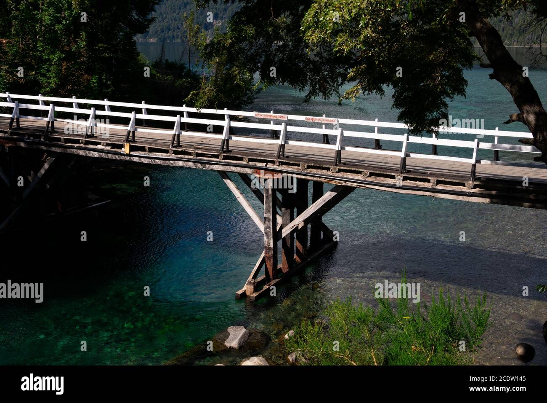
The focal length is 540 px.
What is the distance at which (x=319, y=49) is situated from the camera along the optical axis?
1516cm

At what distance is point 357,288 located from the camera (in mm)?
16828

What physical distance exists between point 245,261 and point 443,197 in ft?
25.8

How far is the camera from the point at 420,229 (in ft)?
71.2

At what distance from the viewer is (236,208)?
79.7 feet

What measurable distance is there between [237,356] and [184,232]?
350 inches

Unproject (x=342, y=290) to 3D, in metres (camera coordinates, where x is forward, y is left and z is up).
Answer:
(16.73, -2.15, -2.75)

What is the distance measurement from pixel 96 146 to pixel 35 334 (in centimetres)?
638

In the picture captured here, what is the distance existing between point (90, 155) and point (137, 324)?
6341mm

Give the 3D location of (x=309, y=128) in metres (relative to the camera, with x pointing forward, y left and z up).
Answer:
(14.93, -1.00, 2.01)

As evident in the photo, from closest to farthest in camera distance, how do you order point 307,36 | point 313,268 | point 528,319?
1. point 307,36
2. point 528,319
3. point 313,268

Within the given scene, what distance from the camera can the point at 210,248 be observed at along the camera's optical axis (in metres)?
19.6

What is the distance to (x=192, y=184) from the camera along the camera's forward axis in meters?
28.6

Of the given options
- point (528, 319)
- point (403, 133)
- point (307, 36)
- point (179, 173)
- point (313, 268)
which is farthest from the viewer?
point (403, 133)

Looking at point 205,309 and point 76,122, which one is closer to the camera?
point 205,309

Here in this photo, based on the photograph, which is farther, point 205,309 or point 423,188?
point 205,309

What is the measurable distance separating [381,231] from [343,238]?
5.52 feet

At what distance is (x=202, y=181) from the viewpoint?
1141 inches

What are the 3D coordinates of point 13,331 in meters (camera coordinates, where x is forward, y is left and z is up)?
(14.45, 6.98, -3.47)

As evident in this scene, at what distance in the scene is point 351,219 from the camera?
22.7m

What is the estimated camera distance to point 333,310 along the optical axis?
12.1 meters

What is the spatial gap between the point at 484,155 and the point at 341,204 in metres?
13.8

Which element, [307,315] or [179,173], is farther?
[179,173]
